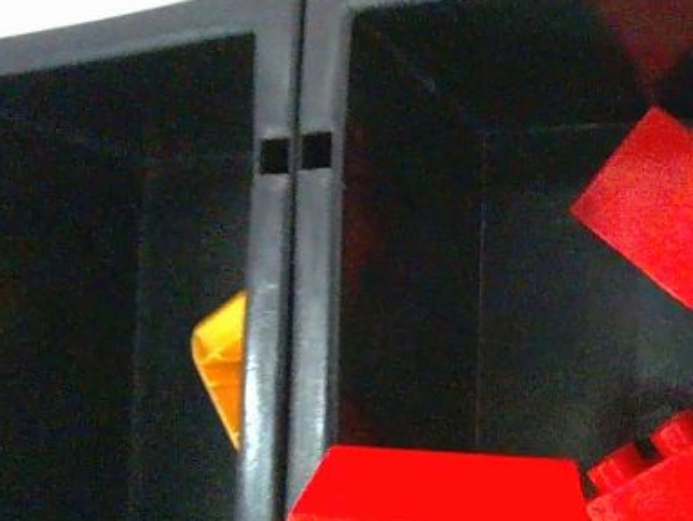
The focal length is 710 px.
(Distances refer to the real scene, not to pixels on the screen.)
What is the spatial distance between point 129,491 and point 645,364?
17.3cm

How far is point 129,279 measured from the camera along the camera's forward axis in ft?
0.817

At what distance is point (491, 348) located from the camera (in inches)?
7.45

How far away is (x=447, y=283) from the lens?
0.565 feet

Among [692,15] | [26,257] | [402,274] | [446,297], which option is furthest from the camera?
[26,257]

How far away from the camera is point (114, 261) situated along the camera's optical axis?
244mm

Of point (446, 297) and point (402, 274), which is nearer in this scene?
point (402, 274)

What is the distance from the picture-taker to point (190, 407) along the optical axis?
238 mm

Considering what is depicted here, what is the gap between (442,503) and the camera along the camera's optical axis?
0.242 feet

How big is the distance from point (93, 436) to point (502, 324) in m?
0.136

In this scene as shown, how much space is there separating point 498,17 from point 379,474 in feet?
0.286

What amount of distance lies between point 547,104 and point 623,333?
6.0 centimetres

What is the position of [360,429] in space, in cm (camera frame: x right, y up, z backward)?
(0.3, -3.2, -13.3)

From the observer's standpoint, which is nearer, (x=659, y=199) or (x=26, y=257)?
(x=659, y=199)

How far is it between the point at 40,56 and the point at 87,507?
13.8 cm

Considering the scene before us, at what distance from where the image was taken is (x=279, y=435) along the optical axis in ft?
0.425

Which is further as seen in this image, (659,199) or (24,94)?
(24,94)

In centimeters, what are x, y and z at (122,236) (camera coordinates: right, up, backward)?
(-7.3, 0.8, -24.6)

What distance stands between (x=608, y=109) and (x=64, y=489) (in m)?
0.192

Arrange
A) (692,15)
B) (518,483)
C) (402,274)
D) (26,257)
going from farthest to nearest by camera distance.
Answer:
(26,257) > (402,274) > (692,15) > (518,483)

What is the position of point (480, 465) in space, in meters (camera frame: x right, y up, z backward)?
(0.016, -0.024, -0.082)

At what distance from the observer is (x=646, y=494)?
138 mm

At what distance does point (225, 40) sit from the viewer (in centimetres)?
14.9
